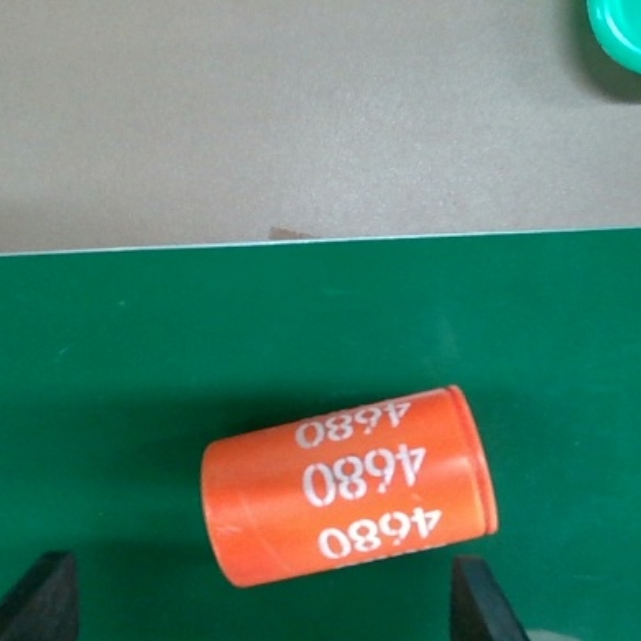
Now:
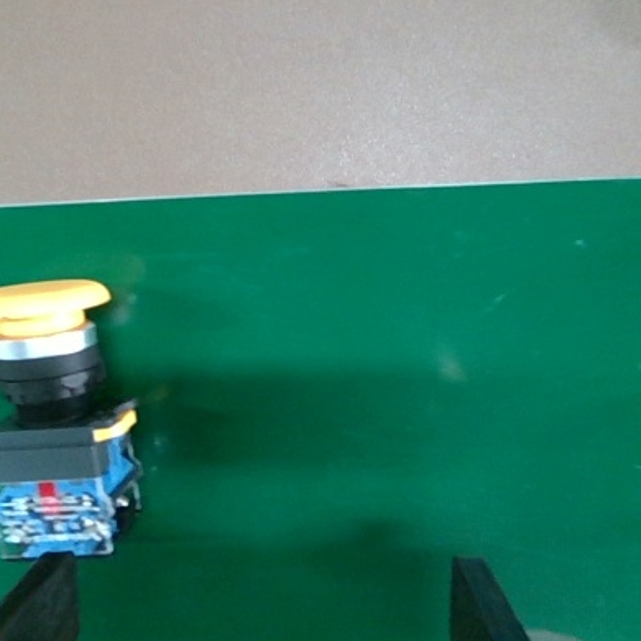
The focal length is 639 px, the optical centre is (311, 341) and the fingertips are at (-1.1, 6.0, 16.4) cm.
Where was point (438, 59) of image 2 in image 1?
[370, 116]
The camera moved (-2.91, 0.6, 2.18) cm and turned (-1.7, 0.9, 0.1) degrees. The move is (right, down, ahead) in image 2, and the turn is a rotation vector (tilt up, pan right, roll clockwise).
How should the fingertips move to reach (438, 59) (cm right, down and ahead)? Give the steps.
Match in image 1: (370, 116)
Lens distortion: small
Without the rotation = (370, 116) rotated by (1.7, -0.9, -0.1) degrees = (360, 95)
Disparity in x = 360 - 438 = -78 px
Pixels from centre = 360 - 311 = 49 px
Depth = (focal length * move right - pixels from centre * move ahead) / disparity = (639 * (-2.91) - 49 * 2.18) / (-78) = (-1859.49 - 106.82) / (-78) = -1966.31 / (-78) = 25.2 cm
Right of the camera = (x - centre x) * depth / focal length = (438 - 311) * 25.2 / 639 = 5.0 cm
Down from the camera = (y - centre y) * depth / focal length = (59 - 341) * 25.2 / 639 = -11.1 cm
From the fingertips = (right, down, depth) - fingertips = (5.0, -11.1, 25.2) - (-1.1, 6.0, 16.4) = (6.1, -17.1, 8.8) cm
Would the fingertips close on that exact spot? no
